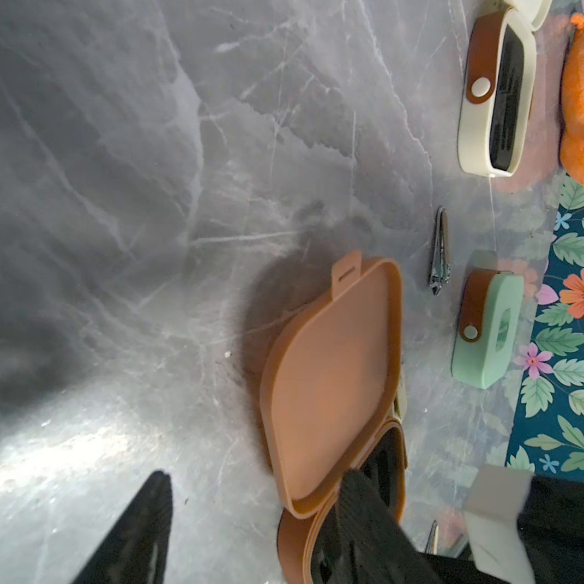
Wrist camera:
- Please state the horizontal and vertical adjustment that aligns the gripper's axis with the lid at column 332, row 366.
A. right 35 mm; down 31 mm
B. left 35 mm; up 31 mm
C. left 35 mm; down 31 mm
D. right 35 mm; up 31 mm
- A
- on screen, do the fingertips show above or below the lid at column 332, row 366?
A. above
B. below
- B
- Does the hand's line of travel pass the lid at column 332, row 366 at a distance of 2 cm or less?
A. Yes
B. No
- B
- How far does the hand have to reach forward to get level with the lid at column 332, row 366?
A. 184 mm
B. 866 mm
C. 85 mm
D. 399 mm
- C
